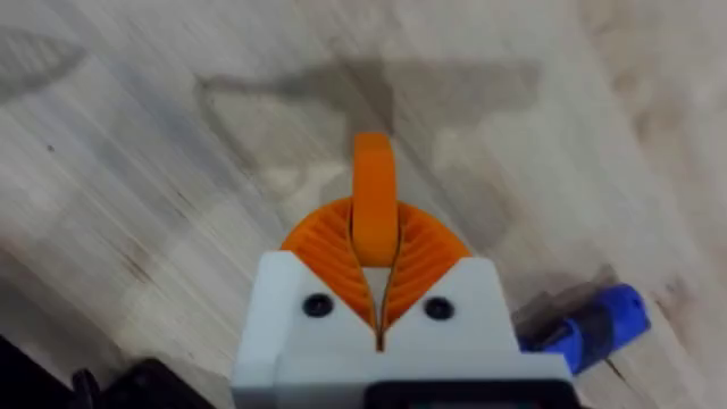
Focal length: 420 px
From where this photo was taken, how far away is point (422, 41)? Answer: Maybe 25.8 centimetres.
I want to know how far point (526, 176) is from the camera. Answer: 29.2 centimetres from the camera.
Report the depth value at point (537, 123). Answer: Its depth is about 28.0 centimetres.
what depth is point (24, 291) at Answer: Approximately 29.0 centimetres.
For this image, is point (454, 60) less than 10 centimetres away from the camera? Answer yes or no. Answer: no
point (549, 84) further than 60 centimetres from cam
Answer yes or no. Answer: no
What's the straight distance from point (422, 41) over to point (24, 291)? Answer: I get 32.0 centimetres.
